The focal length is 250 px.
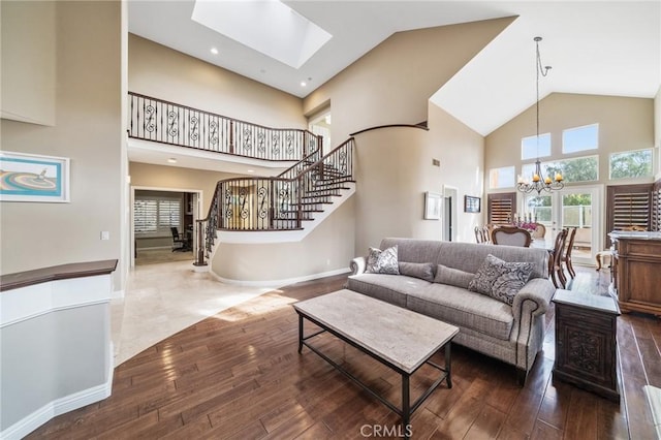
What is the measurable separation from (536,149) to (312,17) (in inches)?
272

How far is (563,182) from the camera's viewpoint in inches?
261

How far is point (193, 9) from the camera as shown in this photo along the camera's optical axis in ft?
18.2

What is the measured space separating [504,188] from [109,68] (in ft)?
31.2

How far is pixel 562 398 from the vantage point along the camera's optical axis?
1.81 meters

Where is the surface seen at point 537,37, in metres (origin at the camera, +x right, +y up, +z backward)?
(3.85, 3.39, -4.63)

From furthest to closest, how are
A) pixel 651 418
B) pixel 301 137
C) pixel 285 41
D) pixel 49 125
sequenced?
pixel 301 137 → pixel 285 41 → pixel 49 125 → pixel 651 418

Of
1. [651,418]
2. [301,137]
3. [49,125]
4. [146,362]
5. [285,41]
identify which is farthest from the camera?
[301,137]

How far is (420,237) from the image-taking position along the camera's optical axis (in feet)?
18.2

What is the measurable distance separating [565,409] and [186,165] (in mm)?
8393

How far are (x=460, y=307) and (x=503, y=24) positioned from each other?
210 inches

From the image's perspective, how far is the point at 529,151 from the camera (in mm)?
7238

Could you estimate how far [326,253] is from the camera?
551 centimetres

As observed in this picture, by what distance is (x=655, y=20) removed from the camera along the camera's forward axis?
354cm

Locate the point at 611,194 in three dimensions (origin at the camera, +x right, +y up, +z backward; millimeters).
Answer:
(6660, 599, -5891)

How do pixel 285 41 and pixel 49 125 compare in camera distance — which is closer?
pixel 49 125

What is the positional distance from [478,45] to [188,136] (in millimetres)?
7159

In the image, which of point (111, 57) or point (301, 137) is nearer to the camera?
point (111, 57)

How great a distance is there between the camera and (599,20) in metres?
3.86

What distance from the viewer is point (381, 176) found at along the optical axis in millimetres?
5652

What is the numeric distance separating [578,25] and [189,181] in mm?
9346

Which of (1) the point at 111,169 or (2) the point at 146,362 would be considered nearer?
(2) the point at 146,362

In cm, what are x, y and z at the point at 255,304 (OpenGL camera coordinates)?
(-115, -129, -382)
